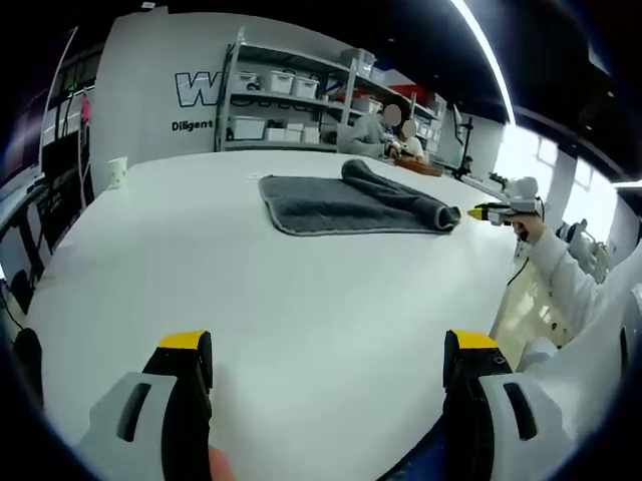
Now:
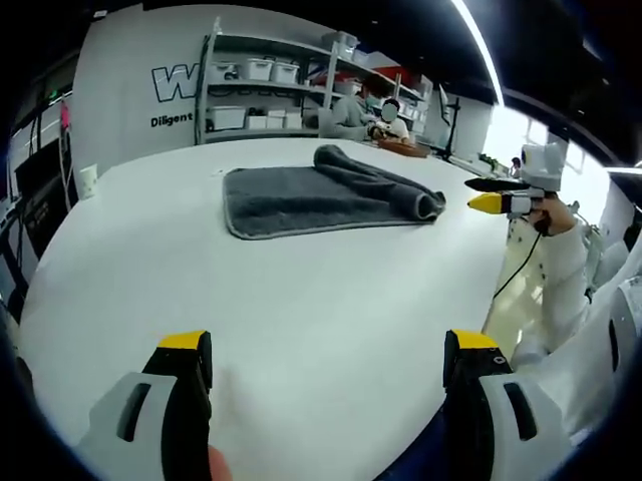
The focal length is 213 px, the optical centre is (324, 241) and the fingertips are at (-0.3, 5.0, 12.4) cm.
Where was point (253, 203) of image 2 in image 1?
[298, 204]
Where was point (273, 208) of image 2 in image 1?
[314, 210]
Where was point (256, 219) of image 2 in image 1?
[300, 219]
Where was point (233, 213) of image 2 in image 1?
[279, 212]
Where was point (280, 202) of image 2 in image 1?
[323, 205]
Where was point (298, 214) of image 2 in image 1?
[336, 217]
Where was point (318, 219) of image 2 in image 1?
[354, 223]
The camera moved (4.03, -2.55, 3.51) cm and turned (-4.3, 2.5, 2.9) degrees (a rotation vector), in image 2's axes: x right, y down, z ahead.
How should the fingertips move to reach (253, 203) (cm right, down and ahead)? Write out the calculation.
In image 1: (298, 204)
Lens distortion: too large to triangulate
Depth by eye ≈ 29.5 cm
Right of the camera ≈ -10.5 cm
Down from the camera ≈ -5.5 cm
Offset = (right, down, depth) - fingertips = (-10.5, -5.5, 29.5) - (-0.3, 5.0, 12.4) = (-10.2, -10.5, 17.1) cm
Between the fingers? no
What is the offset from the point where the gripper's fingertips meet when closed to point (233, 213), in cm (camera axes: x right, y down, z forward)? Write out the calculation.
In image 1: (279, 212)
Lens distortion: too large to triangulate
Depth by eye ≈ 27.8 cm
Right of the camera ≈ -12.8 cm
Down from the camera ≈ -3.8 cm
Offset = (right, down, depth) - fingertips = (-12.8, -3.8, 27.8) - (-0.3, 5.0, 12.4) = (-12.5, -8.8, 15.4) cm
Between the fingers? no
